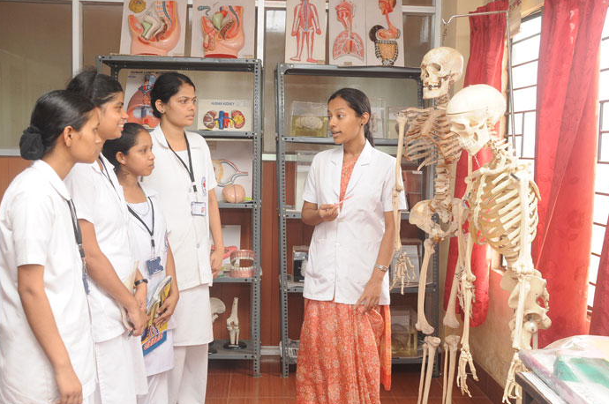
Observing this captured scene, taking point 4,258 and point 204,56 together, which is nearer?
point 4,258

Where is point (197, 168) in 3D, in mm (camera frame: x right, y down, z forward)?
(-532, -164, 2893)

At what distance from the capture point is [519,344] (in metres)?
1.88

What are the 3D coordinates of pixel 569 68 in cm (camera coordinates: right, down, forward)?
(109, -55, 241)

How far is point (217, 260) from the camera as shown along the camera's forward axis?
9.87ft

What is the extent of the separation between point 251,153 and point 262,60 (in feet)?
2.21

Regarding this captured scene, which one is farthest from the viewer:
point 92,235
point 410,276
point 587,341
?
point 410,276

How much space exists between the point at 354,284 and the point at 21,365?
1.46m

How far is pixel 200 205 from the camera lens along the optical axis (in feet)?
9.32

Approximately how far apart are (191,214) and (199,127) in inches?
46.7

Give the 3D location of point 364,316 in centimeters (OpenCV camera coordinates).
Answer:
(28, 52, 266)

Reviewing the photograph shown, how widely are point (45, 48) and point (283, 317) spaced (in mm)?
2556

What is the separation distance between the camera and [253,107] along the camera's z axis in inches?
152

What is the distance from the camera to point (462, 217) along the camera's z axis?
7.42 ft

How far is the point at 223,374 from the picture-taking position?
3892mm

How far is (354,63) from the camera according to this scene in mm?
3903

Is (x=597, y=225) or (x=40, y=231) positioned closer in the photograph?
(x=40, y=231)

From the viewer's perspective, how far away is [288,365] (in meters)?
3.83

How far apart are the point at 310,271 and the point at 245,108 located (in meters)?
1.54

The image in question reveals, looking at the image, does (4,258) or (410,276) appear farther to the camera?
(410,276)

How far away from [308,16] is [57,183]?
269 centimetres

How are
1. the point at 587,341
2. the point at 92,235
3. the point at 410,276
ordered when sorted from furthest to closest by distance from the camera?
the point at 410,276, the point at 92,235, the point at 587,341

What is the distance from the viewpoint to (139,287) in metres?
2.29
